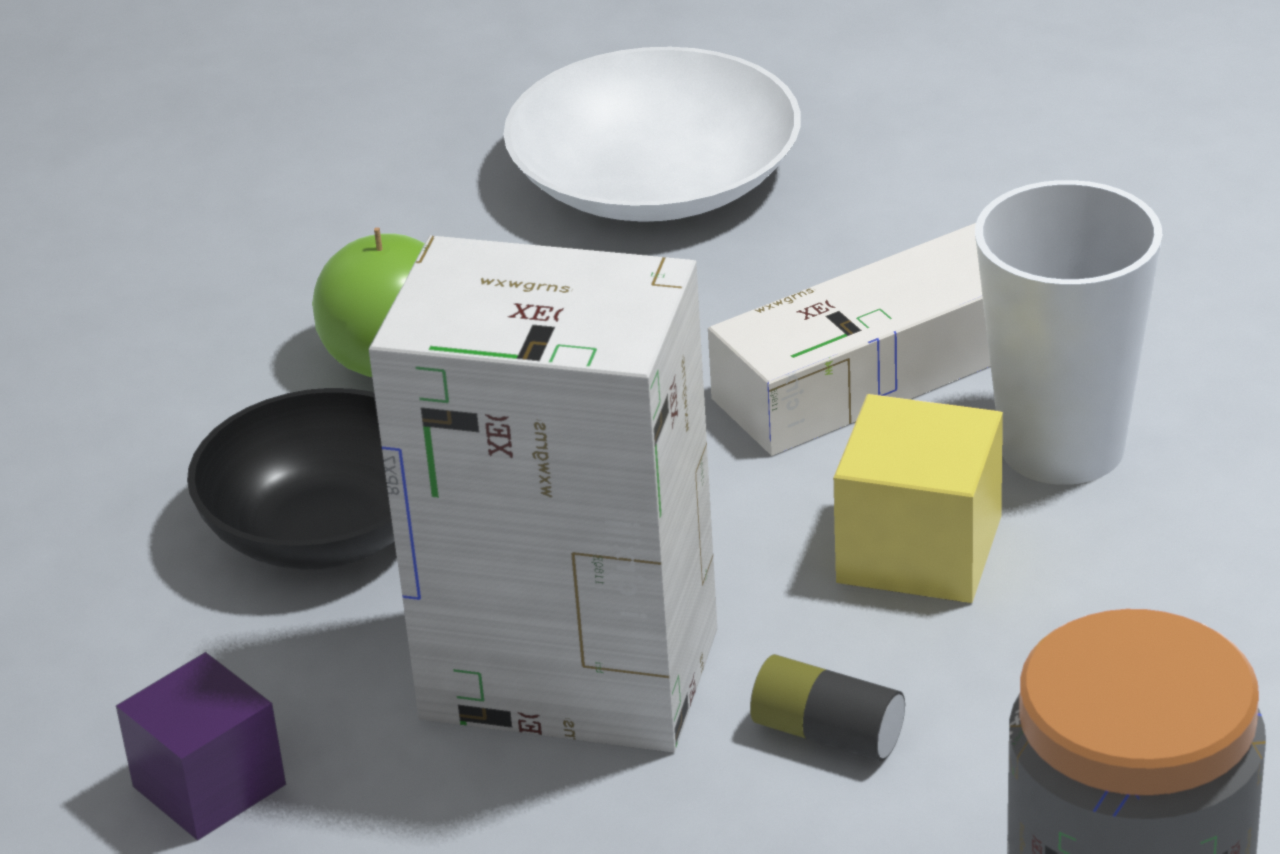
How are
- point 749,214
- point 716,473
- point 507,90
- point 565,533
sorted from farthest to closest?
1. point 507,90
2. point 749,214
3. point 716,473
4. point 565,533

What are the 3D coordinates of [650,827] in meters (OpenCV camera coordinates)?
(0.004, 0.141, 1.121)

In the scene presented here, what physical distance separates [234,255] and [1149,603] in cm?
45.8

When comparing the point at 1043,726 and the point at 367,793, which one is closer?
the point at 1043,726

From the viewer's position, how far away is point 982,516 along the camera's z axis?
1201 mm

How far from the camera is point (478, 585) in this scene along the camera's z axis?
112.4cm

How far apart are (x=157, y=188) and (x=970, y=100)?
1.247ft

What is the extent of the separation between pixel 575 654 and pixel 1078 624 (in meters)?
0.20

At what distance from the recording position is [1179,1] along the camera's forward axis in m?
1.55

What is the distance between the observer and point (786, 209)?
4.685 ft

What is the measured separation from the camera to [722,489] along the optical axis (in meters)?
1.27

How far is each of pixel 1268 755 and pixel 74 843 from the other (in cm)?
42.5

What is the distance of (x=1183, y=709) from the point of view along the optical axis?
38.37 inches

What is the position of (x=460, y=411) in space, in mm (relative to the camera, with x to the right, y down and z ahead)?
(-61, -5, 1077)

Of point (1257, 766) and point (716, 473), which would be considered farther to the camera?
point (716, 473)

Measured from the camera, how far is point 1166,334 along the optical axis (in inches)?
52.61

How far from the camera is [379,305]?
51.38 inches
